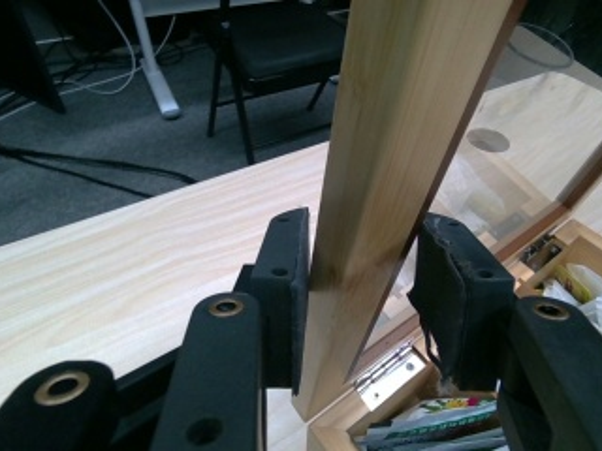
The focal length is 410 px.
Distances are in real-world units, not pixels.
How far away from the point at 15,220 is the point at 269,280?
143.4 cm

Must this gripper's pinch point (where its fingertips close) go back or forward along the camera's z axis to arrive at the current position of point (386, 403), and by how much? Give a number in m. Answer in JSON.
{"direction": "forward", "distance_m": 0.077}

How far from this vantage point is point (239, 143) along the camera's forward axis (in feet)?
5.035

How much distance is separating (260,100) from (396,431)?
5.463ft

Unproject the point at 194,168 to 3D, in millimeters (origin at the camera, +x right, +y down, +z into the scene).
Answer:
(-362, -197, 1434)

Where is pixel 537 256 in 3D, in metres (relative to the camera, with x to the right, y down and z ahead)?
(0.158, 0.021, 0.261)

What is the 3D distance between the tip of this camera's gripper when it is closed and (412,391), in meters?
0.125

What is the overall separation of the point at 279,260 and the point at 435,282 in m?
0.033

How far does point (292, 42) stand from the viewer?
1.153 m

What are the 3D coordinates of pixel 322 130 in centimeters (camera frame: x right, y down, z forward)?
(8.5, -36.5, 157.1)

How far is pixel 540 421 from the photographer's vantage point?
6.3 centimetres

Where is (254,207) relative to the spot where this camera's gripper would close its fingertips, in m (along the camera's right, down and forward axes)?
(-0.060, -0.024, 0.271)

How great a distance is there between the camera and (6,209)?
128.2 centimetres

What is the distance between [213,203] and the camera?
38.8cm

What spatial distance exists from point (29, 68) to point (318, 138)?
962mm

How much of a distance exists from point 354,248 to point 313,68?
1107mm

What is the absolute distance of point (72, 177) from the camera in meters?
1.385

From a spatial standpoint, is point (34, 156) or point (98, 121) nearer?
point (34, 156)

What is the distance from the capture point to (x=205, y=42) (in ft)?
6.905

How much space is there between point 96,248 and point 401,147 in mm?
338

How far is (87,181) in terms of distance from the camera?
1.377 metres

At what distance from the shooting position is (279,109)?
1.662m

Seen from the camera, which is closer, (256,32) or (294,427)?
(294,427)

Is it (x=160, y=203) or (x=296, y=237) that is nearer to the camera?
(x=296, y=237)

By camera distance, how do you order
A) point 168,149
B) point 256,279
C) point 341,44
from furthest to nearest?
point 168,149, point 341,44, point 256,279

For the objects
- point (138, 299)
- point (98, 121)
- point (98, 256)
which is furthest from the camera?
point (98, 121)

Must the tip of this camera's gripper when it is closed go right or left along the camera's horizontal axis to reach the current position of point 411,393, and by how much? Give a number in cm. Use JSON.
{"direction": "right", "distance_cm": 3.8}
